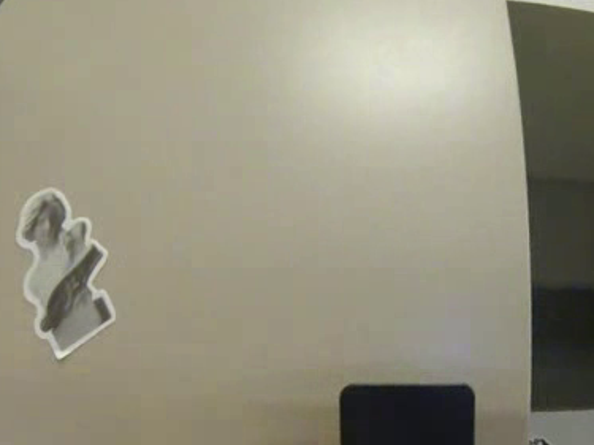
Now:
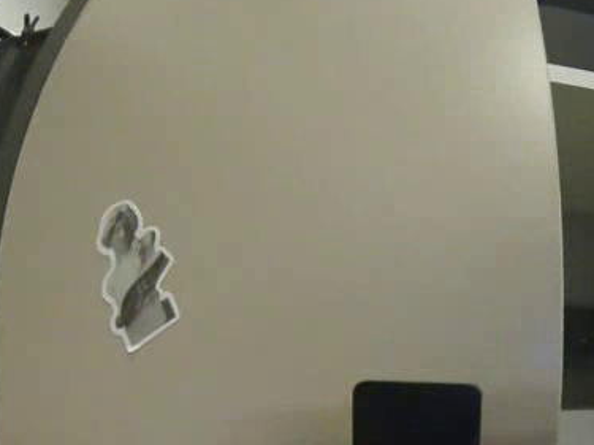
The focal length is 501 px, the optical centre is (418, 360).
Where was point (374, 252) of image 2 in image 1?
[332, 229]
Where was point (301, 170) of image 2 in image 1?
[243, 135]
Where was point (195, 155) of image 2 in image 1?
[125, 129]
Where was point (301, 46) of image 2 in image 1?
[250, 0]
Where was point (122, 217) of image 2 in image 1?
[47, 208]
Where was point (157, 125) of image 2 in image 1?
[88, 101]
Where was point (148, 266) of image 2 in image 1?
[77, 262]
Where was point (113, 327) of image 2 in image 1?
[37, 329]
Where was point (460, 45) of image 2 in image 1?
out of view
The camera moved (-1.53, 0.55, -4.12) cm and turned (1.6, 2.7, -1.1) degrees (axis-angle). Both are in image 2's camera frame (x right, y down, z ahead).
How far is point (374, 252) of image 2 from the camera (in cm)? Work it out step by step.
Same point in image 1: (332, 229)
Lens distortion: too large to triangulate
Depth by eye ≈ 18.5 cm
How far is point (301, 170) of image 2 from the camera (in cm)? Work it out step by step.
Same point in image 1: (243, 135)
Lens distortion: too large to triangulate
Depth by eye ≈ 18.0 cm
